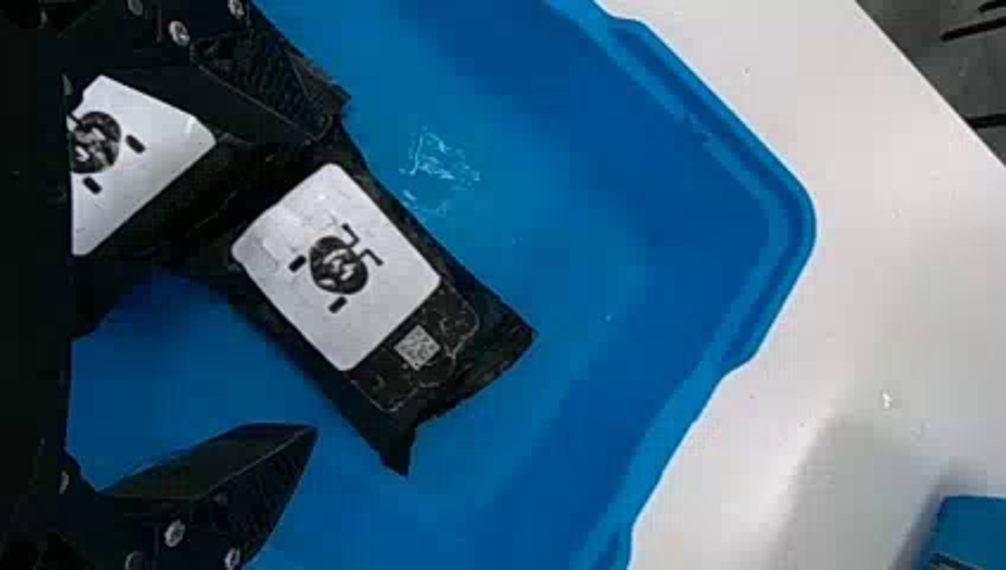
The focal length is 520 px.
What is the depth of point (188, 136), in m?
0.19
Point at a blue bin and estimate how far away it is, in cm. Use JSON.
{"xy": [568, 157], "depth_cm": 26.0}
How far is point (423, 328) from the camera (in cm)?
22.3
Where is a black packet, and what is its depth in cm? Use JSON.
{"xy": [459, 338], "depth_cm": 22.9}
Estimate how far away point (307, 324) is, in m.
0.21
